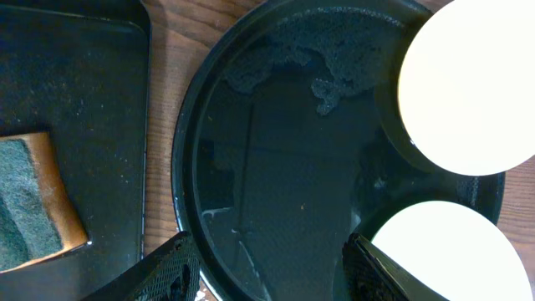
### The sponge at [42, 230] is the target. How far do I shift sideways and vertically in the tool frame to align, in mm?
Left 160 mm, down 62 mm.

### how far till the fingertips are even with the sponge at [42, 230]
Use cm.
7.5 cm.

